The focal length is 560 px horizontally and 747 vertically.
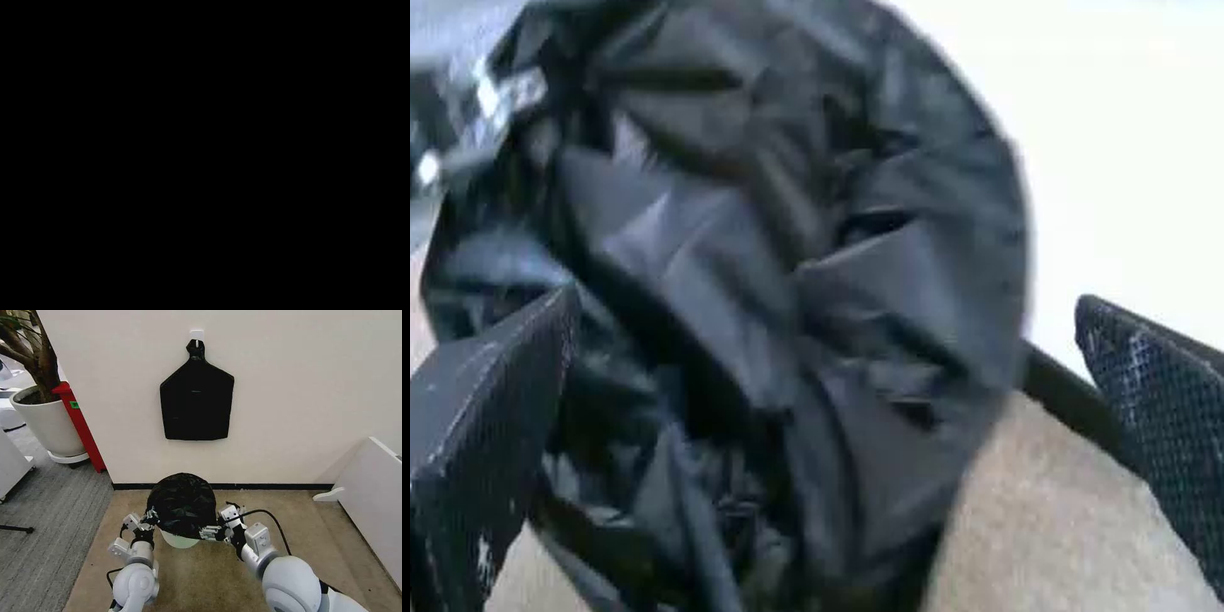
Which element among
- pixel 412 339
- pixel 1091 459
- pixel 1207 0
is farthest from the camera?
pixel 1091 459

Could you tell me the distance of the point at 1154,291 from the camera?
55.6cm

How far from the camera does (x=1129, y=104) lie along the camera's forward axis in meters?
0.50

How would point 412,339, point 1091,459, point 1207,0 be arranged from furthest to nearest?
point 1091,459, point 412,339, point 1207,0

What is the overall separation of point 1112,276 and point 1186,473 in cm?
53.0

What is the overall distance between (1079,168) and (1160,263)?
9.8 cm

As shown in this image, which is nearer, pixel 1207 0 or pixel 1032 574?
pixel 1207 0

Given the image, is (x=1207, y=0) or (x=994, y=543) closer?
(x=1207, y=0)

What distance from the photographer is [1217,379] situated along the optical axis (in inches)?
3.52

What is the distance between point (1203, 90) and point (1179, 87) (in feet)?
0.05

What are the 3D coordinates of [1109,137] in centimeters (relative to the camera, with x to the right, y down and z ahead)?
(25.8, -11.3, 51.9)

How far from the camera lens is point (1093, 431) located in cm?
66.0

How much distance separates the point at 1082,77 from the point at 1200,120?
0.300 ft

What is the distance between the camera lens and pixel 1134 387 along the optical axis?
0.348 feet

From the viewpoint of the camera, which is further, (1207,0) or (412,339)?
(412,339)

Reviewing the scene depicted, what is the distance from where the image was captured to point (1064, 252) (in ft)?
1.93

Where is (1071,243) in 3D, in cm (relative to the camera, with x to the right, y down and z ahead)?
(25.2, -4.7, 58.0)

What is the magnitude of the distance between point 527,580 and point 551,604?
28 millimetres

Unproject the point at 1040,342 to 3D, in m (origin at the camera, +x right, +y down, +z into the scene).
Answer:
(0.247, 0.030, 0.648)

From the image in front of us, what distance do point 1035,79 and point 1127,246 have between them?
148mm

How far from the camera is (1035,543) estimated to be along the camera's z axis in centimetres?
58.7

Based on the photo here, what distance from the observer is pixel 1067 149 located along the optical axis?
0.54 metres

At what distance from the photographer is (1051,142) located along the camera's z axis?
548 mm
